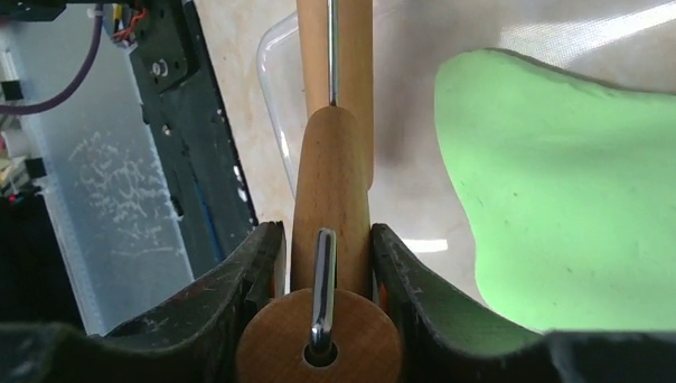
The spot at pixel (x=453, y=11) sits two hundred three millimetres from the camera.
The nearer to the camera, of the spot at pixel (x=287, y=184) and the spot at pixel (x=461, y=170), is the spot at pixel (x=461, y=170).
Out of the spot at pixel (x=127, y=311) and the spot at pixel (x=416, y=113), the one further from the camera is the spot at pixel (x=127, y=311).
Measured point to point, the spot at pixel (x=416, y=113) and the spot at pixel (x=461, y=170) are thirty-five millimetres apart.
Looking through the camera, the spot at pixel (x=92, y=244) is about six hundred forty-four millimetres away.
